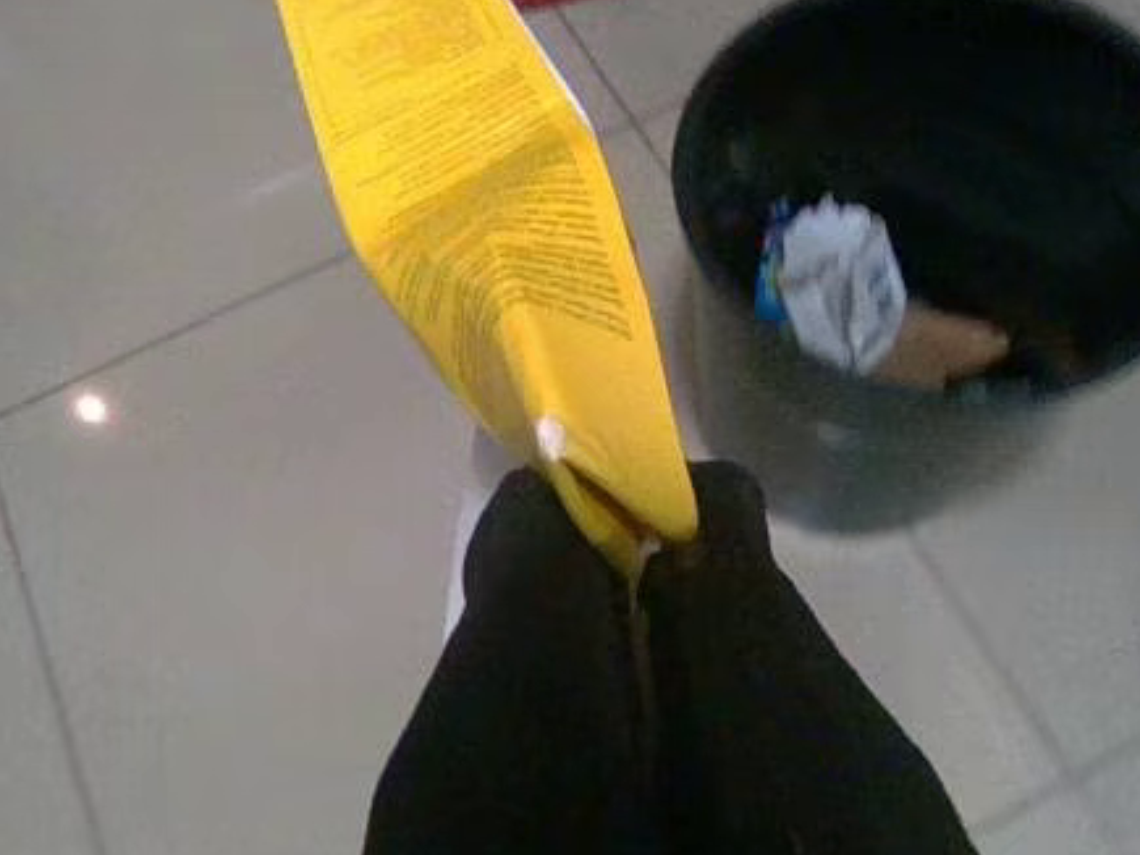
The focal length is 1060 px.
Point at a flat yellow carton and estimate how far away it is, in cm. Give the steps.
Location: (465, 182)
Edge pixels: (363, 268), (606, 164)
Size in pixels = sqrt((606 - 363)^2 + (268 - 164)^2) = 264 px
Real size ≈ 3.0 cm
Depth = focal length * real size / size in pixels = 1060 * 3.0 / 264 = 12.0 cm
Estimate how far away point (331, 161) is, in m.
0.133
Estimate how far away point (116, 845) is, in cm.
67.9
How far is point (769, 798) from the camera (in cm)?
6.2
